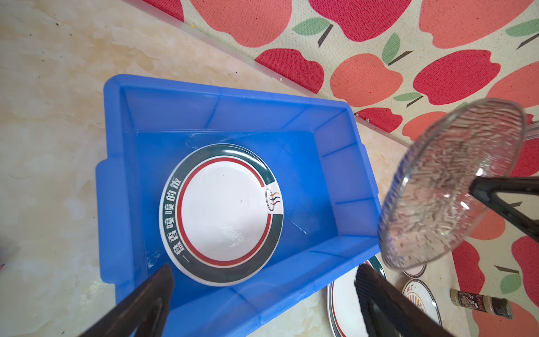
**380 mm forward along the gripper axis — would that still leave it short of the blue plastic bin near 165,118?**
no

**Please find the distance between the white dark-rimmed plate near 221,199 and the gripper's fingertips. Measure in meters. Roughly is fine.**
around 0.19 m

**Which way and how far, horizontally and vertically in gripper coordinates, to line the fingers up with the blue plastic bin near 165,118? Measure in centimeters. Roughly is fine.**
left: 12 cm, then up: 3 cm

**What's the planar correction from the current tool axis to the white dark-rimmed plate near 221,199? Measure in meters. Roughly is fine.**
left: 0.06 m, then down: 0.07 m

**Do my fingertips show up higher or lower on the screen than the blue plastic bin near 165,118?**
lower

